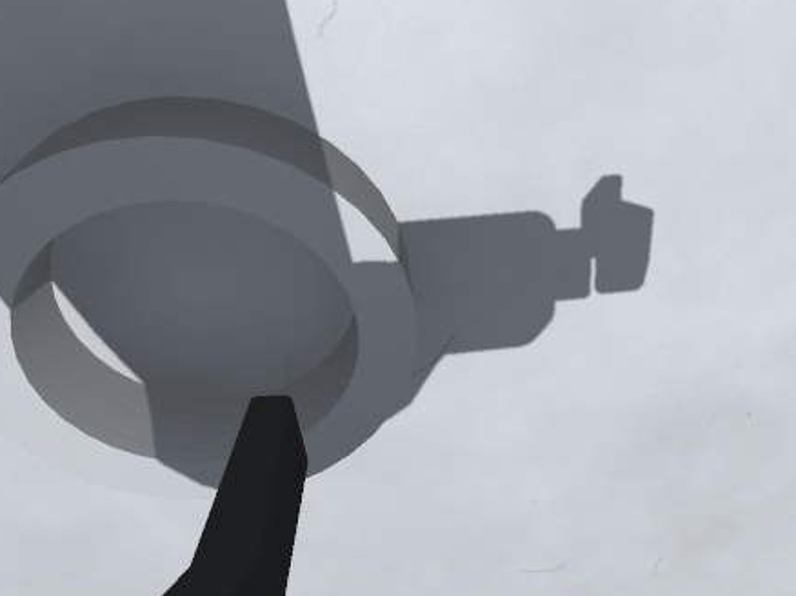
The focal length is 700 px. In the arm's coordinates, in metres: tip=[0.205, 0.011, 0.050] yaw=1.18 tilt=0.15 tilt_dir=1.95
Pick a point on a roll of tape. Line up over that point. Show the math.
Roll of tape: at (124, 415)
Spot straight below the gripper: (477, 174)
Gap right in the picture ~ -0.097 m
Gap up in the picture ~ -0.054 m
Picture right, in the arm's axes = (cos(yaw), sin(yaw)) = (cos(1.18), sin(1.18)) = (0.381, 0.925)
Picture up, in the arm's axes = (-sin(yaw), cos(yaw)) = (-0.925, 0.381)
Move = gap right * picture right + gap up * picture up = -0.097 * (0.381, 0.925) + (-0.054) * (-0.925, 0.381) = (0.013, -0.110) m
Target = tip + move = (0.205, 0.011) + (0.013, -0.110) = (0.218, -0.099) m
Distance to move = sqrt(0.013**2 + (-0.110)**2) = 0.111 m
Lined up before moving (within 0.02 m)? 0.111 >= 0.02, so no
